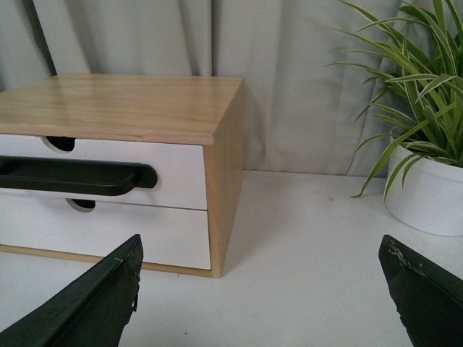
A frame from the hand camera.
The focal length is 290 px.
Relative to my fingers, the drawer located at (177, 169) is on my left.
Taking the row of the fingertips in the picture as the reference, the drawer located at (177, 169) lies above it.
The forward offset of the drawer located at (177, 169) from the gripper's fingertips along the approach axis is 19 cm.
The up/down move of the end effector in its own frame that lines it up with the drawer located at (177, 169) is 8 cm down.
